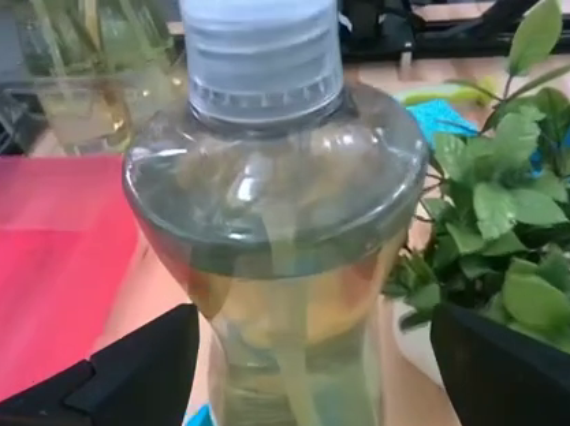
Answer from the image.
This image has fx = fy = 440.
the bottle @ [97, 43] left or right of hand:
Left
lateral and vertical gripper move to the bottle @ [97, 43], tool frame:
Left 172 mm and up 96 mm
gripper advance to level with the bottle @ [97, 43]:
334 mm
